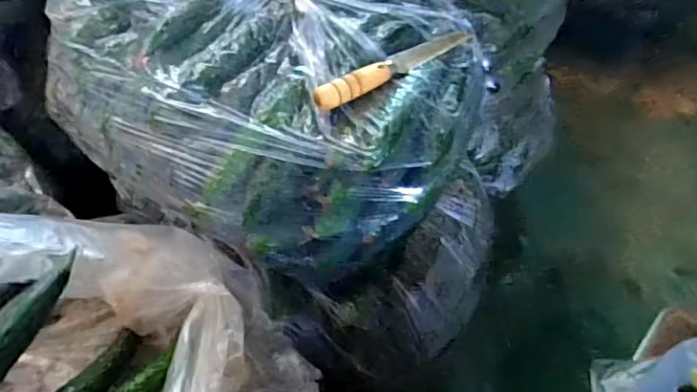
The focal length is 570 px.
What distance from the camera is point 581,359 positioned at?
1.013 m

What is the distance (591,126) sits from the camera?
138.9cm

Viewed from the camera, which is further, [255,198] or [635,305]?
[635,305]

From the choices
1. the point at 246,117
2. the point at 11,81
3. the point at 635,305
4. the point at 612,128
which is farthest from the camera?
the point at 612,128

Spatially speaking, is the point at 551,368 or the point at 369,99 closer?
the point at 369,99

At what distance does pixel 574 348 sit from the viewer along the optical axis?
3.365 feet

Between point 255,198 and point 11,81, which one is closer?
point 255,198

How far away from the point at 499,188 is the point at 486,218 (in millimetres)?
194

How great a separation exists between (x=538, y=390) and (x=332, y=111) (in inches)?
29.01

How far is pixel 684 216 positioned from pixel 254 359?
1.064 m

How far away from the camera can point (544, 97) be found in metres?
1.008

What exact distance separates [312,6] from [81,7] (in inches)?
9.66

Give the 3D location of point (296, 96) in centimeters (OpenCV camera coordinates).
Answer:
(-5.3, -10.2, 57.9)

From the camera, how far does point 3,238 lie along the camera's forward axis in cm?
47.5

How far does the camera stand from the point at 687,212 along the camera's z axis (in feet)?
4.001

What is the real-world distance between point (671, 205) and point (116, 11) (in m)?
1.183

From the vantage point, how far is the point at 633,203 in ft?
4.373

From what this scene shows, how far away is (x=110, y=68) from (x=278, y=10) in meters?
0.186

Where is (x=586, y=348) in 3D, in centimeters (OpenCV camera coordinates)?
(42.5, 27.2, 100.9)

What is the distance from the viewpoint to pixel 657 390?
626mm

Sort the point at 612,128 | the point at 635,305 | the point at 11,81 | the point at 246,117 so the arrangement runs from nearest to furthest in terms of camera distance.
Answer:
the point at 246,117
the point at 11,81
the point at 635,305
the point at 612,128

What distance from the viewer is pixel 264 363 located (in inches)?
22.77

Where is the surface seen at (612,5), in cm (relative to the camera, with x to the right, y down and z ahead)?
(59.8, -43.1, 127.9)
